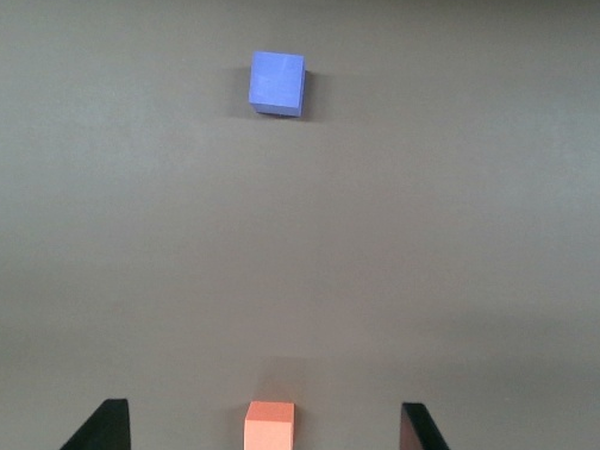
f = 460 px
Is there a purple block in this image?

Yes.

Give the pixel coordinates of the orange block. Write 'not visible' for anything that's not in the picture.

(269, 435)

